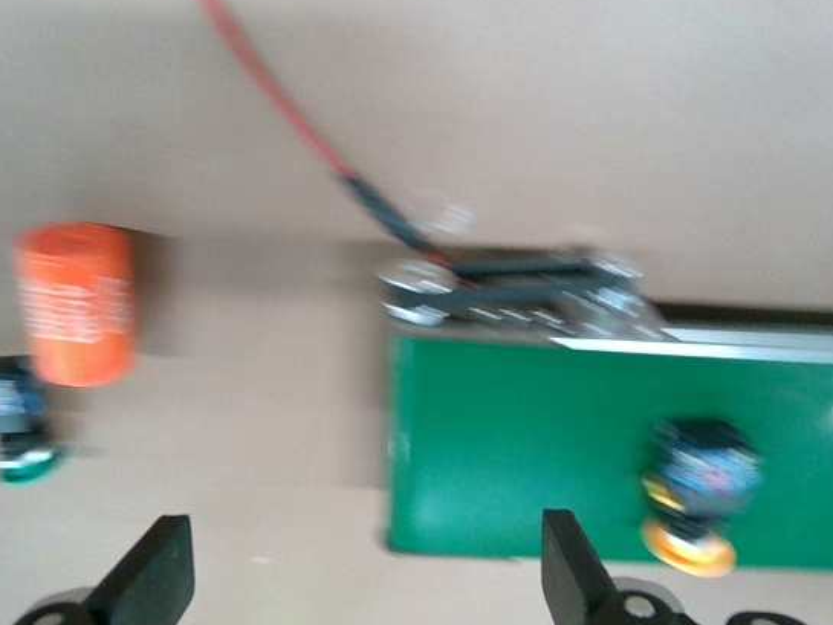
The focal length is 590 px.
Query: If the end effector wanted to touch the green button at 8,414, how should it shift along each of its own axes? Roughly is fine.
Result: left 232 millimetres, down 23 millimetres, forward 189 millimetres
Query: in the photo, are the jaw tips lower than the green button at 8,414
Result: yes
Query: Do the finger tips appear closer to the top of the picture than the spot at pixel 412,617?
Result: yes
